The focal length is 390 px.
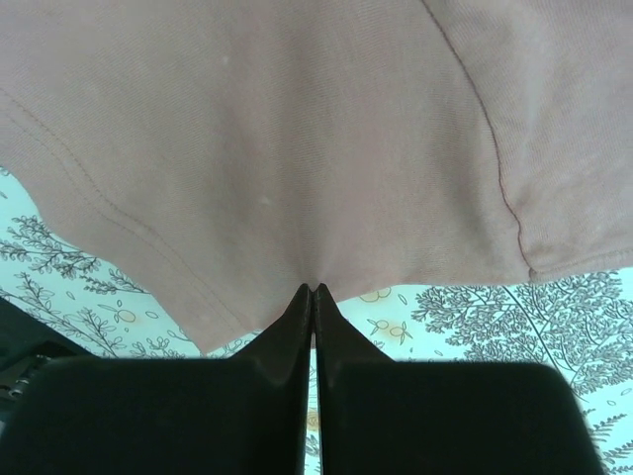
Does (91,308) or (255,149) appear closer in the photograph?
(255,149)

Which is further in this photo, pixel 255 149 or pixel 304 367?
pixel 255 149

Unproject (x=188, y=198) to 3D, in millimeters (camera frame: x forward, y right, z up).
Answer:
(149, -49, 17)

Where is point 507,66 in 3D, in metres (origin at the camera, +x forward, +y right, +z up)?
(0.112, 0.056, 0.051)

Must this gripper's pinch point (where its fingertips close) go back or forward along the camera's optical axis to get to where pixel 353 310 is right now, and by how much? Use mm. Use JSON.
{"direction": "forward", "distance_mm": 35}

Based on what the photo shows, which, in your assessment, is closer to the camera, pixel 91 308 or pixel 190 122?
pixel 190 122

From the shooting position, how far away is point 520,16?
0.343 feet

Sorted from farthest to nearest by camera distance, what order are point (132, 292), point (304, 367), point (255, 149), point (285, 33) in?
point (132, 292) → point (255, 149) → point (285, 33) → point (304, 367)

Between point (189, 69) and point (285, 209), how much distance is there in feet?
0.185

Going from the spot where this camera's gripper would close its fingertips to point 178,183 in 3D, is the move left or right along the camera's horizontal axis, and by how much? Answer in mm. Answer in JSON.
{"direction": "left", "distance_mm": 50}

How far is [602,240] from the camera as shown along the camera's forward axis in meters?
0.146

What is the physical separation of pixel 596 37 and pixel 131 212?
16.6cm

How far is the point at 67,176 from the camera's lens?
0.476ft

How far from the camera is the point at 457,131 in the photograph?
126 millimetres

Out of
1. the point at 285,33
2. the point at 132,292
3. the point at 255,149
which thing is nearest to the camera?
the point at 285,33

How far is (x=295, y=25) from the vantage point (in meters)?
0.109

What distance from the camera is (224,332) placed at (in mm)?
190

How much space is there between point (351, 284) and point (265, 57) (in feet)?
0.310

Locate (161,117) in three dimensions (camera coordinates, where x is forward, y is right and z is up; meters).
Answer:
(0.130, -0.052, 0.042)

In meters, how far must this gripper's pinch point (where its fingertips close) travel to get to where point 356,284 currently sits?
0.026

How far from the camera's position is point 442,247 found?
15.4 cm

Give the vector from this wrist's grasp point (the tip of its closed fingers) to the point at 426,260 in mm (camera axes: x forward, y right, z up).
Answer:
(10, 46, 11)

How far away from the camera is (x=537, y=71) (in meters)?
0.113

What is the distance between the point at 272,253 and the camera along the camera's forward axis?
0.524ft

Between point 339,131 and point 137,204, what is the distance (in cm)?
8.4

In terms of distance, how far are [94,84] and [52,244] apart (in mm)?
82

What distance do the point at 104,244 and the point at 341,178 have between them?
0.105m
